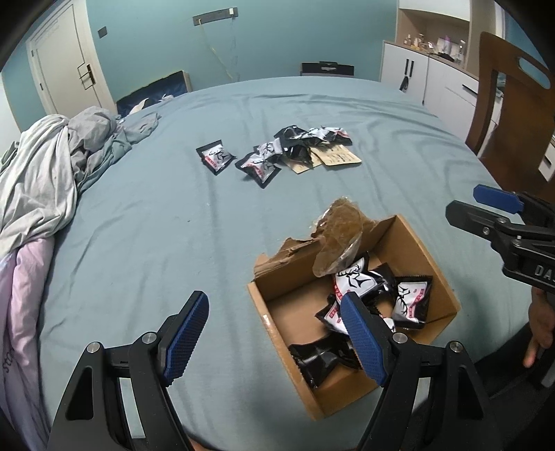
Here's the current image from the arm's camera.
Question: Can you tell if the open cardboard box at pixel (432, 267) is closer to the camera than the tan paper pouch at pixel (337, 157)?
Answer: Yep.

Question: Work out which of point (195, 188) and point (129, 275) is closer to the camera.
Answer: Point (129, 275).

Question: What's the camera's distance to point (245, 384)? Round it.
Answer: Approximately 19 cm.

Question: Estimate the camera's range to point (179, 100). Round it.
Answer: Approximately 69 cm.

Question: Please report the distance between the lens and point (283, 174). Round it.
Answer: Approximately 36 cm.

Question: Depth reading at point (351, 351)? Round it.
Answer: Approximately 18 cm.

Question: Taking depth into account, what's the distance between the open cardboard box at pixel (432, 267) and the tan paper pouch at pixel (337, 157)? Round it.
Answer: Approximately 27 cm.

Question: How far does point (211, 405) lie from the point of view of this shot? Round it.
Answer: Approximately 17 cm.

